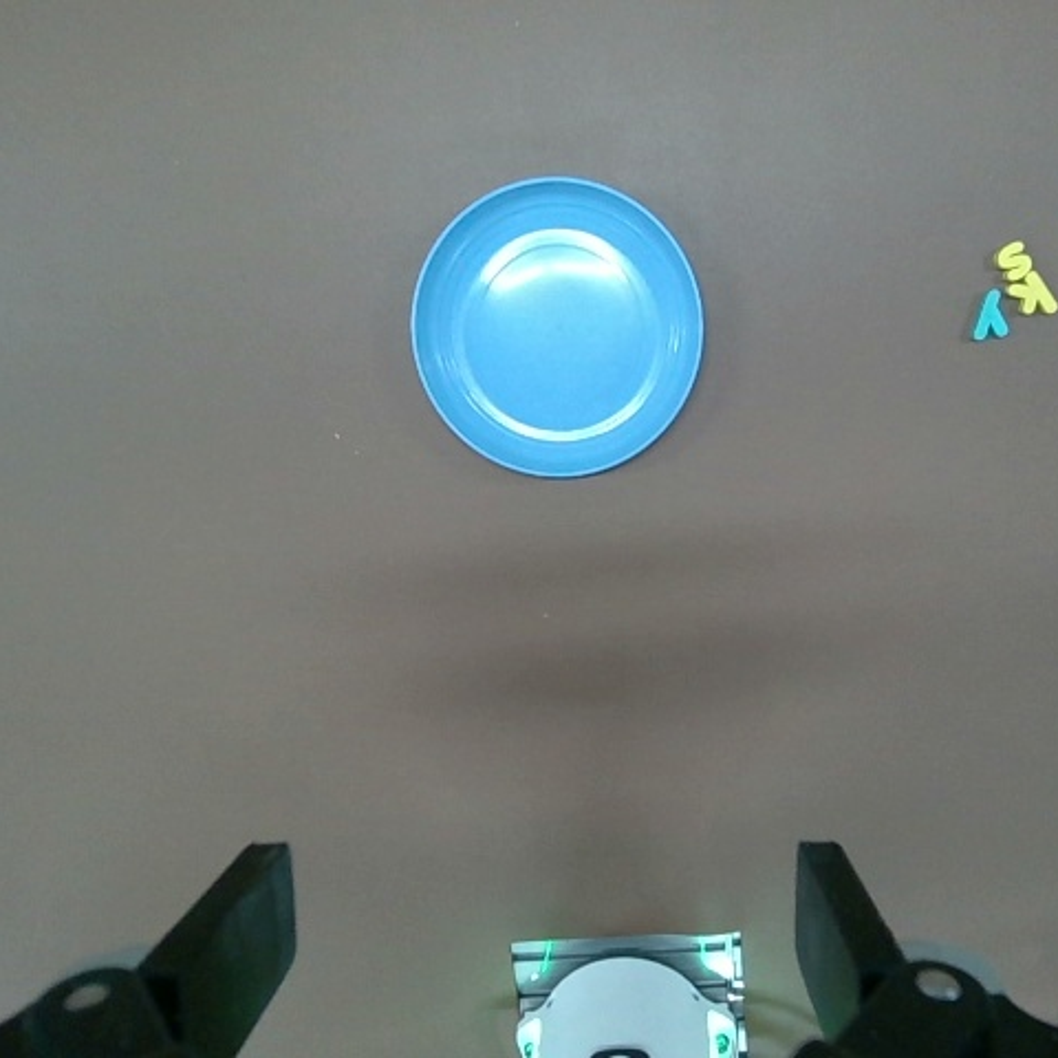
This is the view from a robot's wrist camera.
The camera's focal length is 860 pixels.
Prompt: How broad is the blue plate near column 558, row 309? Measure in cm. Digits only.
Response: 19.6

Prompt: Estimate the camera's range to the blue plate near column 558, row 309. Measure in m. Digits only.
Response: 0.590

